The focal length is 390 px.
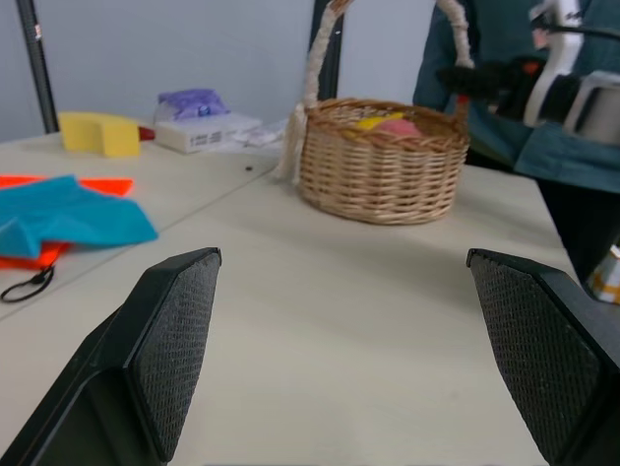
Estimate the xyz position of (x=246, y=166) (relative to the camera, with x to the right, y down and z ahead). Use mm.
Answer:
(-97, -102, 587)

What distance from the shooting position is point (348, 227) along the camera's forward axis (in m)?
0.415

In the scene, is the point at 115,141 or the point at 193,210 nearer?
the point at 193,210

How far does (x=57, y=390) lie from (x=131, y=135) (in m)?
0.600

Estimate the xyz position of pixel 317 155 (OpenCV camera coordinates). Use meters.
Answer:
(0.008, -0.087, 0.435)

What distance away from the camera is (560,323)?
2.63 inches

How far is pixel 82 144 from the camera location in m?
0.585

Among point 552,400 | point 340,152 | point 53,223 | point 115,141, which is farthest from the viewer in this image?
point 115,141

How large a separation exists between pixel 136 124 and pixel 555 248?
22.96 inches

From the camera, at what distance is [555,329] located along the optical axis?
6.8 cm

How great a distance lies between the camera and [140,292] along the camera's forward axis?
71mm

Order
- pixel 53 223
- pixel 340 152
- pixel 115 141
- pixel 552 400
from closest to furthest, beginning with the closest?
pixel 552 400 < pixel 53 223 < pixel 340 152 < pixel 115 141

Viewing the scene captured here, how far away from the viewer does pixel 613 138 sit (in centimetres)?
34.0

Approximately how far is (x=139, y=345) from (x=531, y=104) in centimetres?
42.1

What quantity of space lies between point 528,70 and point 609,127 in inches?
3.58

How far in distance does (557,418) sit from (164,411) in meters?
0.069

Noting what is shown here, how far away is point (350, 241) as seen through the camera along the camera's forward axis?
38.4 centimetres

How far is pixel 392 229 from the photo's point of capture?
1.380ft

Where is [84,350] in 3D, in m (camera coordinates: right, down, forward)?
(-0.036, 0.019, 0.060)

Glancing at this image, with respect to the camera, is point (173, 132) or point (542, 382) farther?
point (173, 132)

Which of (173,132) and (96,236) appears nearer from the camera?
(96,236)

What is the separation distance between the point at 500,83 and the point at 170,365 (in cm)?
42.0

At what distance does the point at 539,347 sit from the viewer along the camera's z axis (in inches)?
2.85
